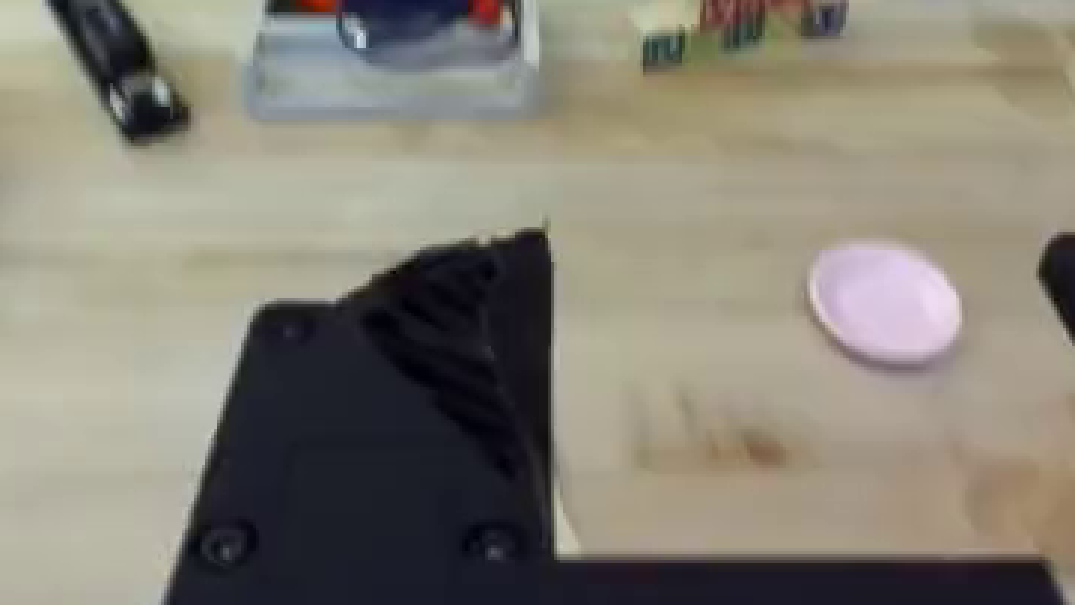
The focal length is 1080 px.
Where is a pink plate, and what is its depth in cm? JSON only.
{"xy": [888, 302], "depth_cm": 57.5}
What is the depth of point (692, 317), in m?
0.570
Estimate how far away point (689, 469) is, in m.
0.505
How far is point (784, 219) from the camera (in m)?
0.624
